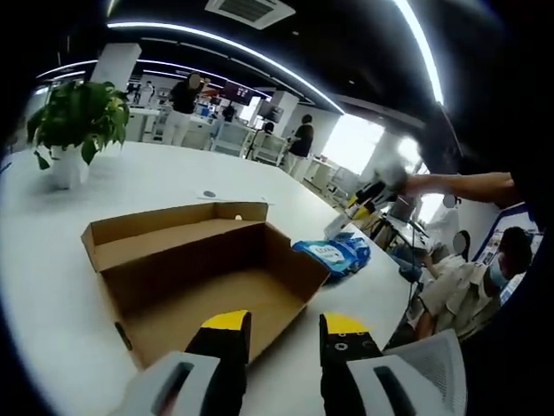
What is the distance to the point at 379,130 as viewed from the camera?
3907 millimetres

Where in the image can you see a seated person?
(464, 284)

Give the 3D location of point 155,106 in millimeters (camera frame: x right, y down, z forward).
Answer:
(-3072, -2664, 3495)

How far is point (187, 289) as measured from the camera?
24.1 cm

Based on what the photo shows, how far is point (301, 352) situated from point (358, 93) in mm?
4581

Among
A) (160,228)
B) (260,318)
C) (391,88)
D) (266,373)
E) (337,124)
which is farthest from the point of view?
(337,124)

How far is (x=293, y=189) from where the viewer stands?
0.98 meters

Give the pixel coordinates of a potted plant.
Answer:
[75,124]

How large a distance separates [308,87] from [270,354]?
523.1 centimetres

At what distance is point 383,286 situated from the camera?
47.3cm

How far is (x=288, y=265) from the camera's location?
0.32 metres

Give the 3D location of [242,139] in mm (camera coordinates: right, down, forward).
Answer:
(-488, -983, 2509)

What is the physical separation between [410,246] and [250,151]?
2879mm

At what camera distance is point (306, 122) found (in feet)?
10.80

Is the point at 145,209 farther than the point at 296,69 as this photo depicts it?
No

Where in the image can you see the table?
[47, 263]

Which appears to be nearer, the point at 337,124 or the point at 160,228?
the point at 160,228

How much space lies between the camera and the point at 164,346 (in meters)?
0.15

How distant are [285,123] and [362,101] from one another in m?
2.70

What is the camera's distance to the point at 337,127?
185.02 inches

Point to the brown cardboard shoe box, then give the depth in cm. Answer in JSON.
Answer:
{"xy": [206, 271], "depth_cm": 27.7}
